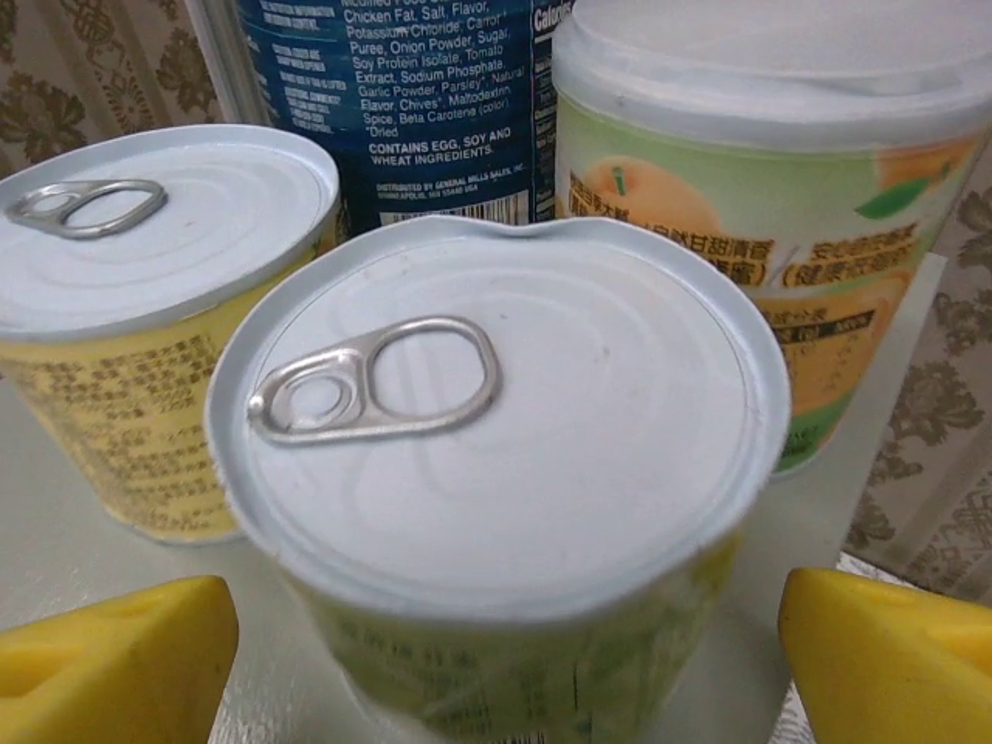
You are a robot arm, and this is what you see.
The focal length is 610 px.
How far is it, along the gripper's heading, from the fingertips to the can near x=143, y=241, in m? 0.040 meters forward.
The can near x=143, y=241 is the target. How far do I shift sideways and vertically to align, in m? Approximately 0.066 meters left and 0.047 meters up.
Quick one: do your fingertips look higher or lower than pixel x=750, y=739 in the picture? The fingertips are higher in the picture.
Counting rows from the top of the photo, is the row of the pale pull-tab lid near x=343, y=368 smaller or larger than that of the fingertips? The row number is smaller for the pale pull-tab lid near x=343, y=368.
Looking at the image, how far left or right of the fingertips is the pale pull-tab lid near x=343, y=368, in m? From here, 0.022 meters left.
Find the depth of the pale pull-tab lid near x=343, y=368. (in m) 0.081 meters from the camera.
